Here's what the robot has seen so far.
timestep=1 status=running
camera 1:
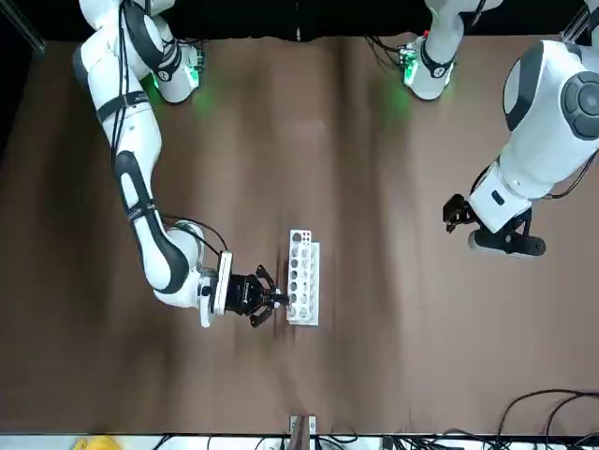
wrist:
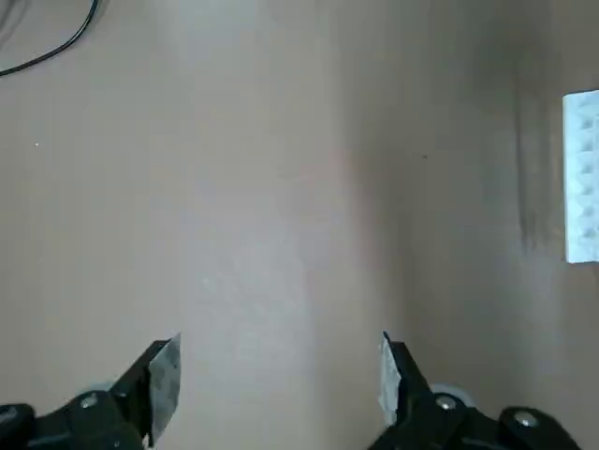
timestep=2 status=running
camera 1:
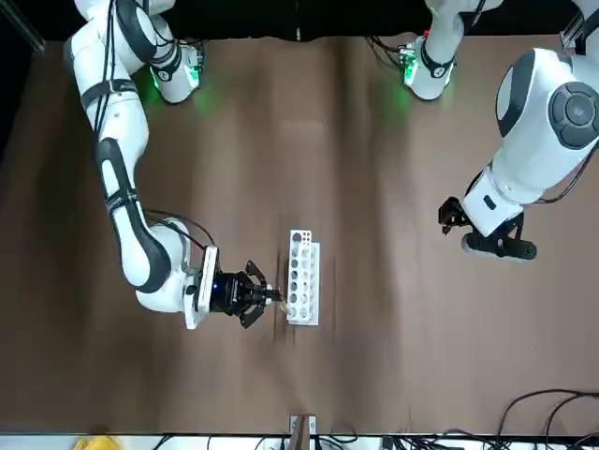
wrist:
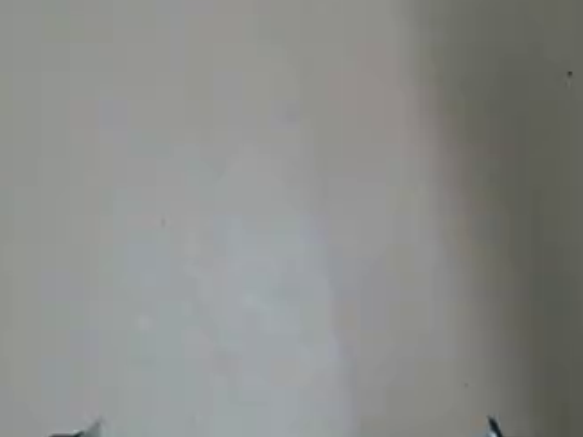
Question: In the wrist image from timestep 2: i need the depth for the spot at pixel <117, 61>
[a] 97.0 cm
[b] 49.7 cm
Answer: b

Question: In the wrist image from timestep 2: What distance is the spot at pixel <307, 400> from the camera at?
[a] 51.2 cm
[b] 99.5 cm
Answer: a

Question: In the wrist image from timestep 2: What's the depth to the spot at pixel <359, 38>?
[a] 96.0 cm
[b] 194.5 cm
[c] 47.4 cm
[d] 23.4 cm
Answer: c

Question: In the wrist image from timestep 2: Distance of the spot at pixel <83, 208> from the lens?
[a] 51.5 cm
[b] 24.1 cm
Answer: a

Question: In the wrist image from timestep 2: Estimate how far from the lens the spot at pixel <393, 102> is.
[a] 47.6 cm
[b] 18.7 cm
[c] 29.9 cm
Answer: a

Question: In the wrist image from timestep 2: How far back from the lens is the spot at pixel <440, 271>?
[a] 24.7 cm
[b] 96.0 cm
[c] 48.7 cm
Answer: c

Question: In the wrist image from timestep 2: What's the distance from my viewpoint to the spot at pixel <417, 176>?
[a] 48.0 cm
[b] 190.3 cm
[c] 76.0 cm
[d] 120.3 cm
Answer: a

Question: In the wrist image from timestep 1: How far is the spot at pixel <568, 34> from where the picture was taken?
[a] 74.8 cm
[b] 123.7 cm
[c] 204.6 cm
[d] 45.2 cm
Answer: d

